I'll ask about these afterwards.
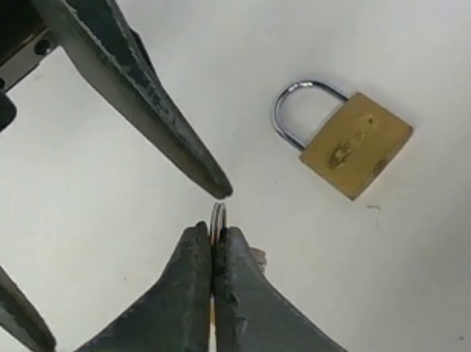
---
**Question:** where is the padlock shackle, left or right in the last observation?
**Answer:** Right.

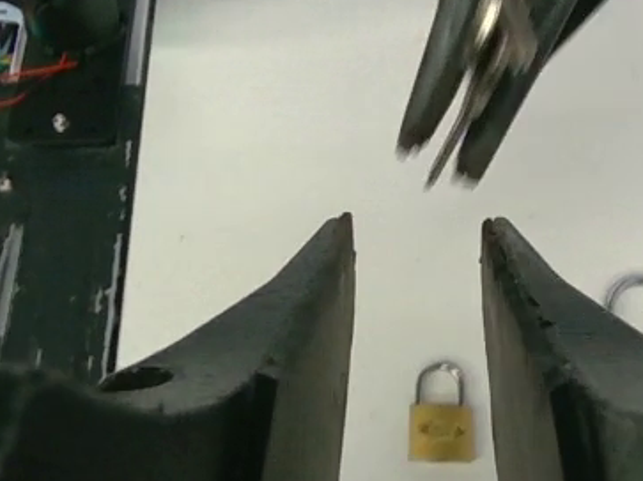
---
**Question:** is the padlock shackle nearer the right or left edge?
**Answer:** Right.

